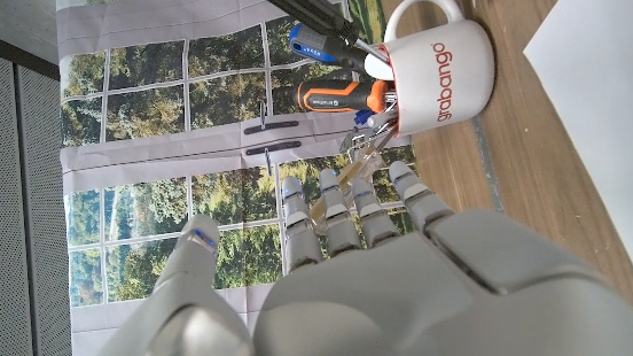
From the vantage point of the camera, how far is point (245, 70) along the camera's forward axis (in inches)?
24.05

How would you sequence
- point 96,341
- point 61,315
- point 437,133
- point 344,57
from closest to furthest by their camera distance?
1. point 344,57
2. point 437,133
3. point 96,341
4. point 61,315

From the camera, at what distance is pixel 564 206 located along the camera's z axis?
190 mm

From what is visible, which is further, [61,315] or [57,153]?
[57,153]

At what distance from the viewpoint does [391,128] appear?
26.5cm

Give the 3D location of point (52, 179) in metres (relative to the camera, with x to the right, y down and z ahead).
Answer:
(-1.247, 0.008, 1.175)

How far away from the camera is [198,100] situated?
60.2 cm

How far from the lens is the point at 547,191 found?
20.4 centimetres

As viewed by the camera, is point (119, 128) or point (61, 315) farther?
point (61, 315)

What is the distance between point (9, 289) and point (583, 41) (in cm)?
165.4

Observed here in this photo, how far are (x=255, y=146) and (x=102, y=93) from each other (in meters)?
0.404

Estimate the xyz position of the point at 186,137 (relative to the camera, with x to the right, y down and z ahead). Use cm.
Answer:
(-30.1, -8.6, 58.4)

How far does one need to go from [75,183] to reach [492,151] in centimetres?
78.7

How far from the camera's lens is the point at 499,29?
224 millimetres

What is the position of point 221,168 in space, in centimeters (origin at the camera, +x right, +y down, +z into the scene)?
(-21.2, -2.0, 56.6)

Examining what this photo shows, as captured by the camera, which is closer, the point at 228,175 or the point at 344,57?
the point at 344,57

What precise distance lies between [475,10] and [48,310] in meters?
1.681

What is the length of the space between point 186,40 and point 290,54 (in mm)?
270

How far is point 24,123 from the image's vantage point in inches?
44.26

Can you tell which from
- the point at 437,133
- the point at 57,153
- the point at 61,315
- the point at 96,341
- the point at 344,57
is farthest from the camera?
the point at 57,153

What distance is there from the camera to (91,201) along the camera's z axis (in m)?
0.558

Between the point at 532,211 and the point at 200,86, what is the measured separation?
0.645m

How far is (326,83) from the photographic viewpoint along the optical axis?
0.309m
